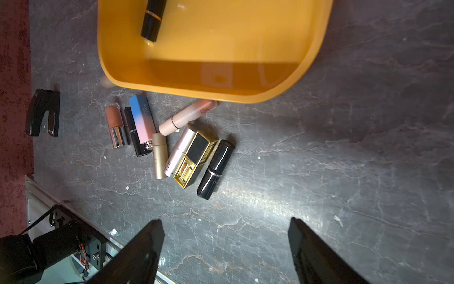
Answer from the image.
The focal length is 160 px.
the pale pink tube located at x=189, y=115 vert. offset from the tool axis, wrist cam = Up 1.9cm.
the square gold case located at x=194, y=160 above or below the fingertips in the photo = Above.
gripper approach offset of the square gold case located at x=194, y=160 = 10.9cm.
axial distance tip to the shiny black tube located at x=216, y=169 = 9.9cm.
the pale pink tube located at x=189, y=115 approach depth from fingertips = 13.9cm.
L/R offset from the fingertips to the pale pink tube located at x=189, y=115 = Left 4.7cm.
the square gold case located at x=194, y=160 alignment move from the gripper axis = Left 4.0cm, down 2.6cm.
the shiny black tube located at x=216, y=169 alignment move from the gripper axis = Left 1.1cm, down 3.2cm.
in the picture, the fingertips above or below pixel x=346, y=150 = Below.
